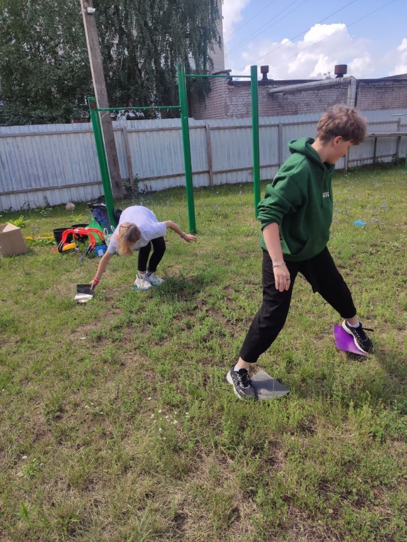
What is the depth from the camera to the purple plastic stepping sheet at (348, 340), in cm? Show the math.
Opposite edges: (336, 324), (360, 355)
Actual size across the view ≈ 31.4 cm
Apparent size = √((360 − 336)² + (355 − 324)²) = 39 px
Focal length ≈ 360 px
Depth = focal length × actual size / apparent size = 360 × 31.4 / 39 = 289.8 cm
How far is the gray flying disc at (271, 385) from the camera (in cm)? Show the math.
Opposite edges: (253, 374), (283, 396)
Actual size across the view ≈ 25.6 cm
Apparent size = √((283 − 253)² + (396 − 374)²) = 37 px
Depth = focal length × actual size / apparent size = 360 × 25.6 / 37 = 249.1 cm
